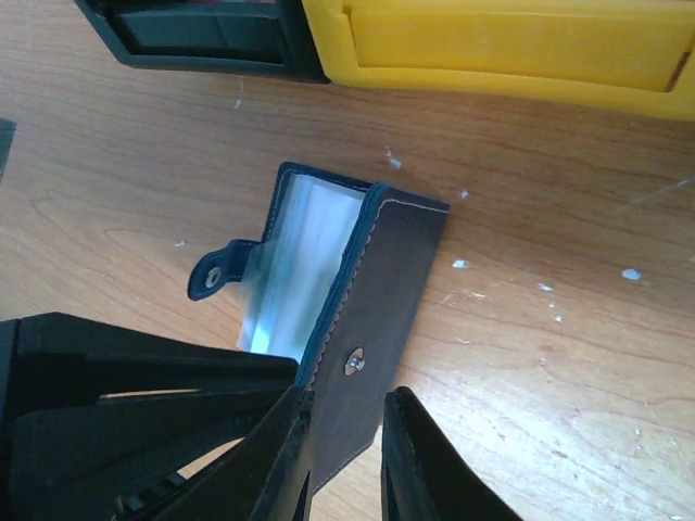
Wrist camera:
**Question:** The open card holder at 374,261 is the destination. Which way should the tray at 489,50 be pushed: left or right?
**Answer:** Left

**Question:** Which way does the open card holder at 374,261 have to go in the picture to reach the tray at 489,50? Up or down?
**Answer:** Up

